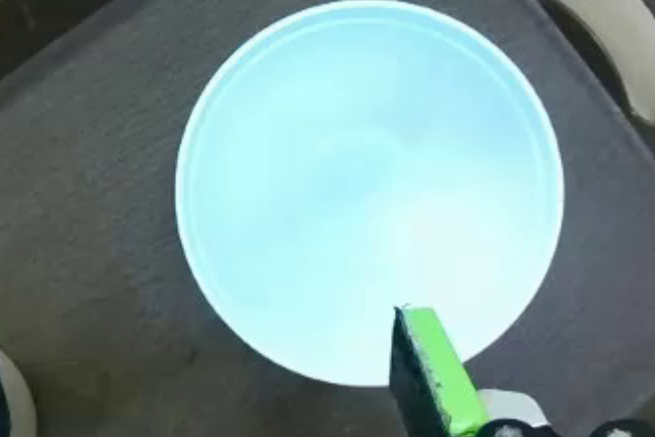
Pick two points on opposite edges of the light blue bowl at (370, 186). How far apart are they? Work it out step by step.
Physical size: about 11.4 cm
Opposite edges: (185, 248), (554, 130)
Apparent size = sqrt((554 - 185)^2 + (248 - 130)^2) = 387 px
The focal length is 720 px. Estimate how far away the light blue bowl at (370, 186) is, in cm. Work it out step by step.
Depth = focal length * physical size / apparent size = 720 * 11.4 / 387 = 21.2 cm
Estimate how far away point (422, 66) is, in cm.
21.2
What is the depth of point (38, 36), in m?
0.272
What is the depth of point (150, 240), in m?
0.259
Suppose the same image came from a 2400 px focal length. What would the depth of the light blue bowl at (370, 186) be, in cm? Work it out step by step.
Depth = focal length * physical size / apparent size = 2400 * 11.4 / 387 = 70.7 cm
